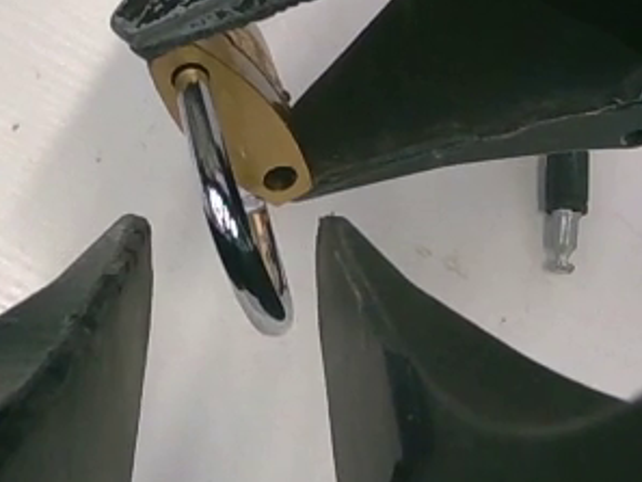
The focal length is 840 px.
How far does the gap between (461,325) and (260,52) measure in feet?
0.292

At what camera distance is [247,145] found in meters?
0.165

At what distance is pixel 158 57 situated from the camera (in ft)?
0.482

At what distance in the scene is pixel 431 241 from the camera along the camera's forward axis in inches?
12.61

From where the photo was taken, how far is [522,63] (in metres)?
0.165

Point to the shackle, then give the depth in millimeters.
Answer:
(236, 230), 130 millimeters

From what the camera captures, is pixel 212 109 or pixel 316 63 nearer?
pixel 212 109

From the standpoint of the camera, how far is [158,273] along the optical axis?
276 millimetres

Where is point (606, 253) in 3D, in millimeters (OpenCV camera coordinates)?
(114, 4, 352)

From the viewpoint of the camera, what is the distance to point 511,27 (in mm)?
169

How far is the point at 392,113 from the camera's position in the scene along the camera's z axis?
0.566 ft

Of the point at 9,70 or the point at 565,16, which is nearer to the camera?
the point at 565,16

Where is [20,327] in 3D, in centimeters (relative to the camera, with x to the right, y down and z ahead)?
(-3.4, 1.0, 9.3)

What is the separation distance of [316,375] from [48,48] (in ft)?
0.470

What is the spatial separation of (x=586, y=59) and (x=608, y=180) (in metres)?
0.212

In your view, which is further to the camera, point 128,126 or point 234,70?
point 128,126

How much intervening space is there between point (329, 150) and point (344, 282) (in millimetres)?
65

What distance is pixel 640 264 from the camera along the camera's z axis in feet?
1.174
